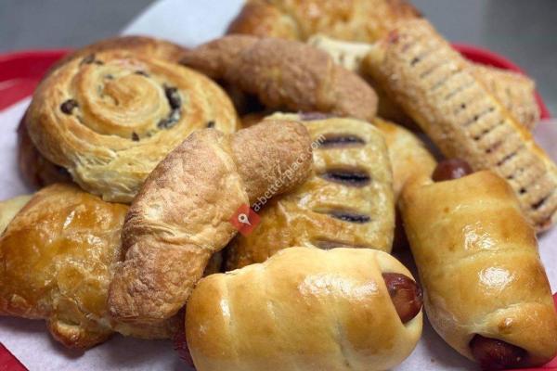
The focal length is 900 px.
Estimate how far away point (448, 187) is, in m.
0.452
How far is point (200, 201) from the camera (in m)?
0.406
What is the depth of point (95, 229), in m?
0.436
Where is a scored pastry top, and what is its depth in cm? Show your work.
Pixel: (329, 195)
Edge pixels: (228, 267), (384, 143)
Apparent span = sqrt((384 - 228)**2 + (267 - 143)**2) = 199 px
Physical span ~ 9.8 cm
Distance = focal length * physical span / apparent span = 900 * 9.8 / 199 = 44.3 cm
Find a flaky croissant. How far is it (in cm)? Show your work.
Pixel: (200, 211)
Edge pixels: (110, 312), (283, 121)
Apparent span = sqrt((283 - 110)**2 + (312 - 121)**2) = 258 px
Physical span ~ 11.6 cm
Distance = focal length * physical span / apparent span = 900 * 11.6 / 258 = 40.5 cm
